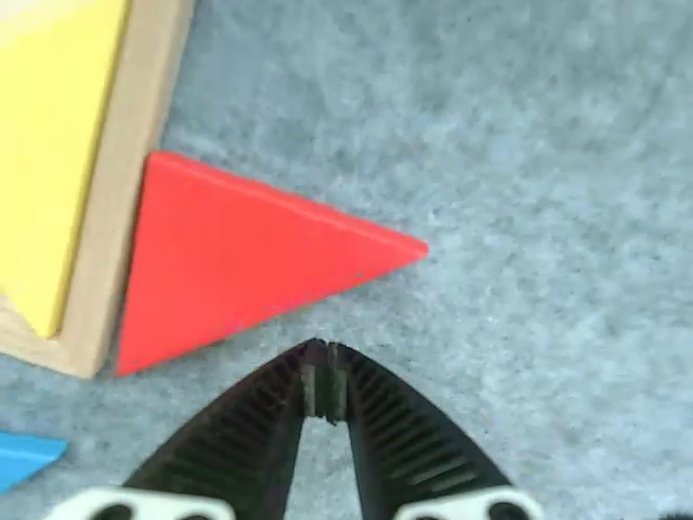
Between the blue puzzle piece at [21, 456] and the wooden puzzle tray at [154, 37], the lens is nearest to the wooden puzzle tray.
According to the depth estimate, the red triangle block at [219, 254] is 0.123 m from the camera.
